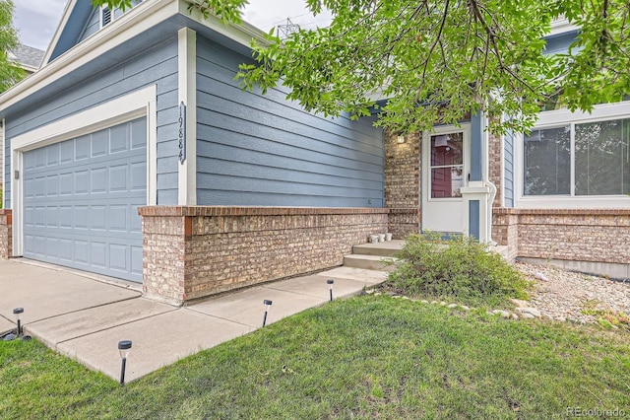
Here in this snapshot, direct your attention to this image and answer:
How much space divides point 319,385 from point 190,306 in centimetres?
216

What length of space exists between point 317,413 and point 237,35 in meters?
4.12

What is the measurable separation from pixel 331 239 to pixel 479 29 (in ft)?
12.9

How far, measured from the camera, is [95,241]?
218 inches

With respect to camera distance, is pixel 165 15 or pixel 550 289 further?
pixel 550 289

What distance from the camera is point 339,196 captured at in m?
6.75

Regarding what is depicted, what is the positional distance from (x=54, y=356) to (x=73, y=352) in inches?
6.2

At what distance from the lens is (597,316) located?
12.4ft

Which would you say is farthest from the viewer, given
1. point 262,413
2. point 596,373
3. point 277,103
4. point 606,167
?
point 606,167

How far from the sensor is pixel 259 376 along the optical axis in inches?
92.0

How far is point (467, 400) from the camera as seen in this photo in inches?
82.7

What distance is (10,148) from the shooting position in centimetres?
757

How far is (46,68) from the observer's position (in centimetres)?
543

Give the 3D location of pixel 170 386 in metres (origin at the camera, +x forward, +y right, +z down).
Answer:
(2.18, -0.88, 1.08)

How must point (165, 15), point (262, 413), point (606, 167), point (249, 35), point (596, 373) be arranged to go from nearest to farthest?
point (262, 413) → point (596, 373) → point (165, 15) → point (249, 35) → point (606, 167)

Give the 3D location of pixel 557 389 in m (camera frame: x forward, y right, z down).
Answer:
(2.21, 1.50, 1.11)

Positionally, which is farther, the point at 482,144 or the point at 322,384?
the point at 482,144

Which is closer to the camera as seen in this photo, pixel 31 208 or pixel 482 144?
pixel 482 144

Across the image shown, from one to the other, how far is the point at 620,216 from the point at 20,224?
11.5 m

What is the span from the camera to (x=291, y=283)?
5004mm

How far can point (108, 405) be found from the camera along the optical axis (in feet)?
6.60

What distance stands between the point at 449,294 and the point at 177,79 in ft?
13.4

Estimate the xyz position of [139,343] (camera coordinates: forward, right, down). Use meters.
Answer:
(2.83, -1.39, 1.05)
